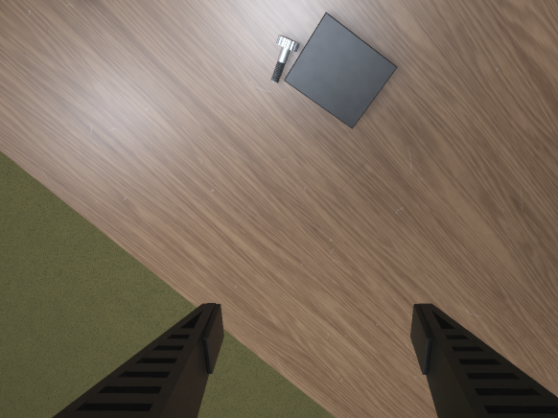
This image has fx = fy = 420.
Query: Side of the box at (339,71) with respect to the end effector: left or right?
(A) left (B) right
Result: (B)
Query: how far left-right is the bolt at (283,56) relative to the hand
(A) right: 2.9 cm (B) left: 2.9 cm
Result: (B)
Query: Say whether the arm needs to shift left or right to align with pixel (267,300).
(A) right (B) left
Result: (B)
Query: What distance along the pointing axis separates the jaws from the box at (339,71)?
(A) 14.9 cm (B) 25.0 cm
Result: (B)
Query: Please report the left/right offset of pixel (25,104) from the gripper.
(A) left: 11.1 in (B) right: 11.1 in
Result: (A)
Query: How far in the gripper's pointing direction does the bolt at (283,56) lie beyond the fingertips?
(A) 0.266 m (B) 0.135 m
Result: (A)
